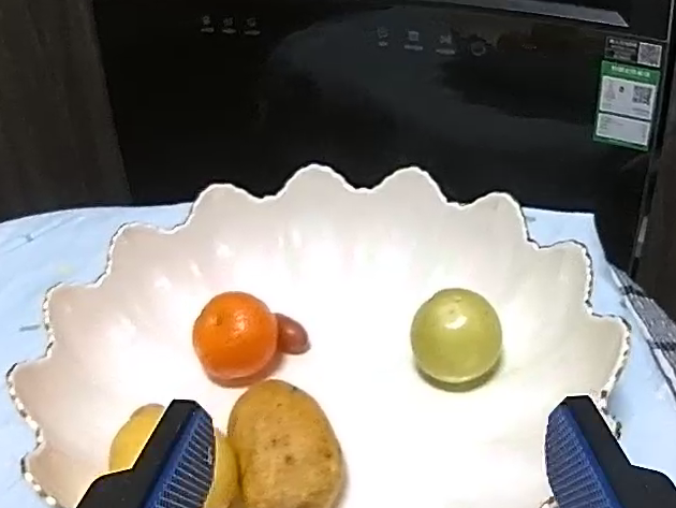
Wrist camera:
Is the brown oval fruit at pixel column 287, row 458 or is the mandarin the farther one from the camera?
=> mandarin
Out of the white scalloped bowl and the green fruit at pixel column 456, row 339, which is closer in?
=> white scalloped bowl
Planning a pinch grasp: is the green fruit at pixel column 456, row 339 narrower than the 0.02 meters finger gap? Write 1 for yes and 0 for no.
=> 0
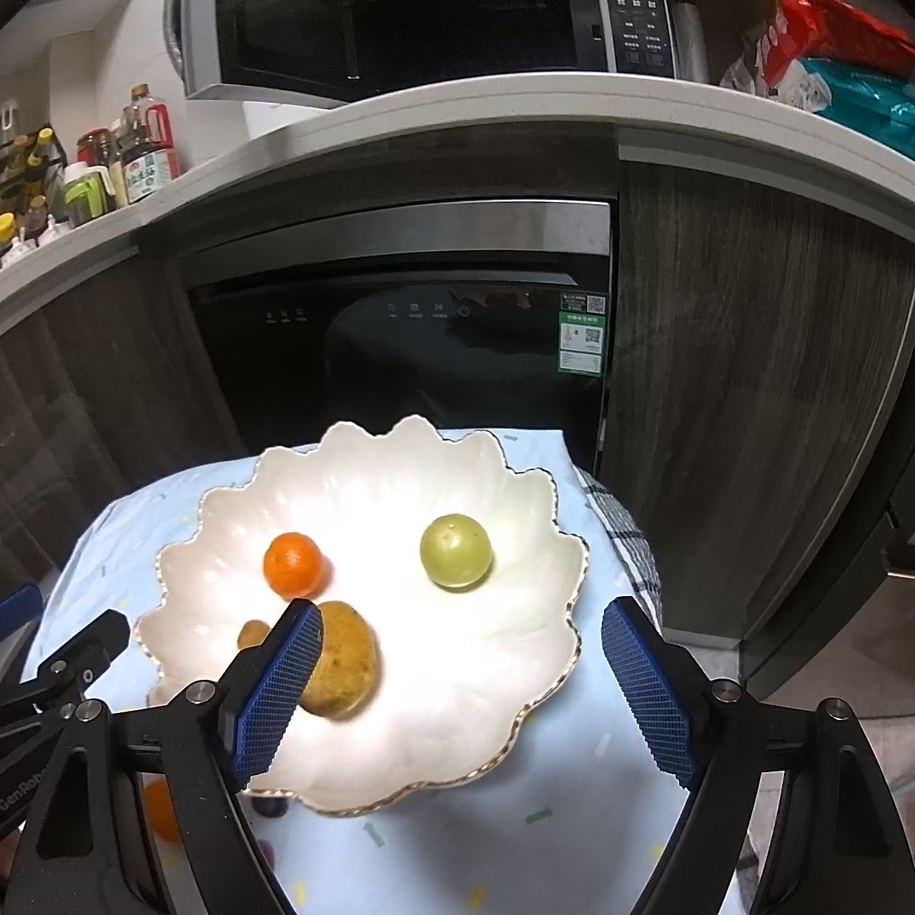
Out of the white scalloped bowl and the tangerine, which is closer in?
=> white scalloped bowl
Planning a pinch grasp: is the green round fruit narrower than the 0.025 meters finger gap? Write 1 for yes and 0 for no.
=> 0
